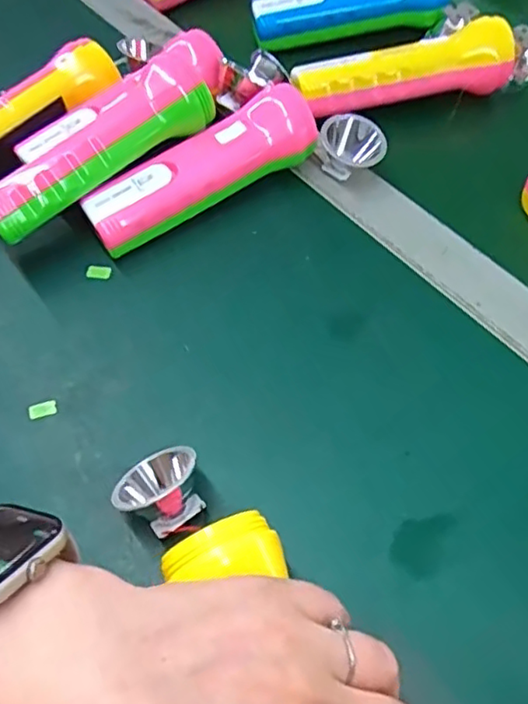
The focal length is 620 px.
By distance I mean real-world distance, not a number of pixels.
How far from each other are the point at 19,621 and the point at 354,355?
221mm

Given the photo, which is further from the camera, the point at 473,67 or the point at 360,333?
the point at 473,67

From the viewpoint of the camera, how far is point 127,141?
360 mm

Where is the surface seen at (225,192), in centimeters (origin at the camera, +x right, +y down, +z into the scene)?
(-2.5, -10.2, 39.4)

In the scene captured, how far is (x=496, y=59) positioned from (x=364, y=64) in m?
0.09

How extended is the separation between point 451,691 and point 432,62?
382mm

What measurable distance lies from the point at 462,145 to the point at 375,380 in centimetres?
23.2

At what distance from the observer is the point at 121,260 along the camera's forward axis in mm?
388

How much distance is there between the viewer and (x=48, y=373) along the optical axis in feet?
1.14

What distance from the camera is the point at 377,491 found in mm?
314

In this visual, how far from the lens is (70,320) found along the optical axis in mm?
372

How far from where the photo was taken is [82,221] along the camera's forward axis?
0.39m

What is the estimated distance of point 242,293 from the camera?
1.225ft

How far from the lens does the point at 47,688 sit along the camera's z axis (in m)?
0.19

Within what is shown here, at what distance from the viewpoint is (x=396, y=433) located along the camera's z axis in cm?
33.0

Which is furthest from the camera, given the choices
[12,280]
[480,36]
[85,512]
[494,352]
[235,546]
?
[480,36]

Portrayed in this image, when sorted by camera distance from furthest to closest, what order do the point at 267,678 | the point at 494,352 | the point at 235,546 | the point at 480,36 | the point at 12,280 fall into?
the point at 480,36
the point at 12,280
the point at 494,352
the point at 235,546
the point at 267,678

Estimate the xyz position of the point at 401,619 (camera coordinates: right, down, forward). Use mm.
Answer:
(62, 120, 283)

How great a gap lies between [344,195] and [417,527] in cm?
21.4

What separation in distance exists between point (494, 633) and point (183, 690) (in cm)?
15.5

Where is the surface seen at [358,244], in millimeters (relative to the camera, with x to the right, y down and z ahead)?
(58, -66, 381)

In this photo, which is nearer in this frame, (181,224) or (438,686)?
(438,686)

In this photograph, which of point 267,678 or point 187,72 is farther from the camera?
point 187,72
